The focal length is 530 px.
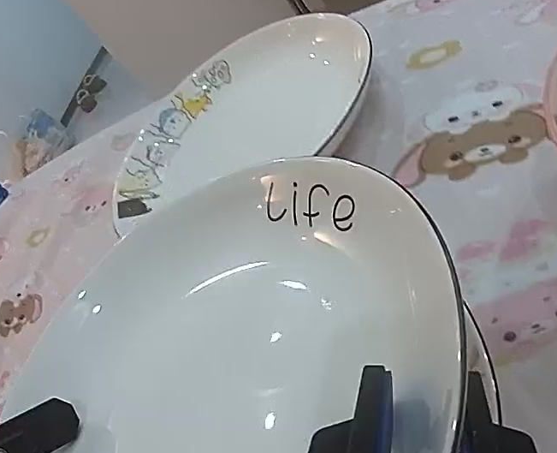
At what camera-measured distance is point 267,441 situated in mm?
161

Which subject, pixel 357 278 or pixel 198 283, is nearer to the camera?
pixel 357 278

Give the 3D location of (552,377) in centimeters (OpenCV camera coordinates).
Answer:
(9.3, 5.3, 16.0)

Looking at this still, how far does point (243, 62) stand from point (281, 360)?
284mm

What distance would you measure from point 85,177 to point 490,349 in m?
0.43

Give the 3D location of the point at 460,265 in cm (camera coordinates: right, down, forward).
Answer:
(7.5, 1.6, 20.9)

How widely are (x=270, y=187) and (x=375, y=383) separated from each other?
103 mm

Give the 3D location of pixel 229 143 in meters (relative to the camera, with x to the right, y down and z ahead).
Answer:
(-0.036, -0.058, 0.370)

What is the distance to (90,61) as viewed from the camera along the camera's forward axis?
11.710 feet

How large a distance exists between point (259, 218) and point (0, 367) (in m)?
0.34

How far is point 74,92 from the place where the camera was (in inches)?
132.65

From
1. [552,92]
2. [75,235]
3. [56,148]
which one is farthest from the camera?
[56,148]

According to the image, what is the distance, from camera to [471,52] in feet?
0.94

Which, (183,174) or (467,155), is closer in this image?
(467,155)

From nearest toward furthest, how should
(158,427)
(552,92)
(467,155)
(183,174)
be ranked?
(552,92)
(158,427)
(467,155)
(183,174)

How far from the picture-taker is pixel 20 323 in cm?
42.4

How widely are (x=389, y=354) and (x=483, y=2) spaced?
27.0 centimetres

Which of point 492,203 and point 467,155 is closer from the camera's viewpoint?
point 492,203

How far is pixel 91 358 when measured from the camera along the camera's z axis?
21.7cm

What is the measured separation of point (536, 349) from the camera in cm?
16.9

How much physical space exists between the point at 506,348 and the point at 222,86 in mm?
305

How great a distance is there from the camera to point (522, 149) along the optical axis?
224 mm

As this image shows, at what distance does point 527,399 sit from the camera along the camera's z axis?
0.16 meters
